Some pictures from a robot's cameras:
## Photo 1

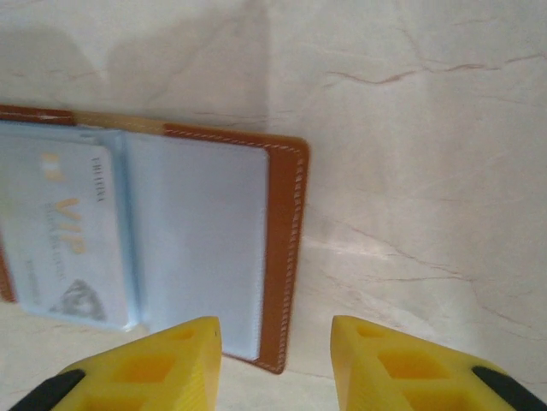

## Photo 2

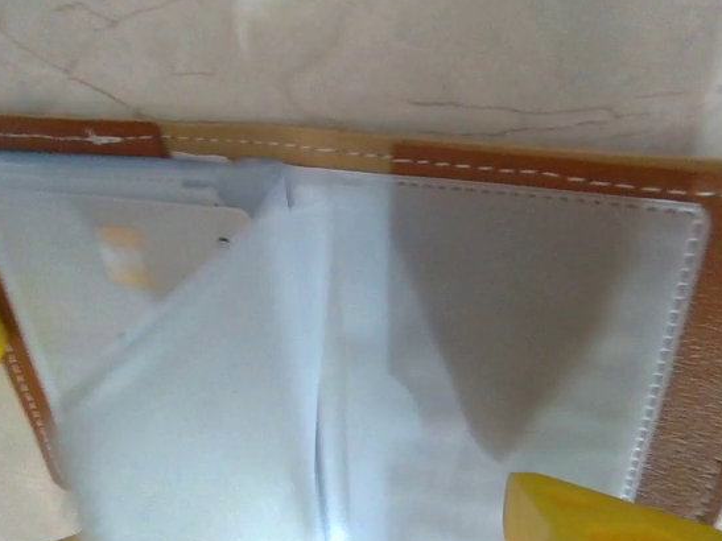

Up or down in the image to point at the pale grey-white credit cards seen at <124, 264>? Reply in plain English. That's a move up.
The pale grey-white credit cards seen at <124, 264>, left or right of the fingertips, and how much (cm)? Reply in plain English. That's 5.3 cm left.
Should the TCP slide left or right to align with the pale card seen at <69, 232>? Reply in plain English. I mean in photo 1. For the pale card seen at <69, 232>, it's left.
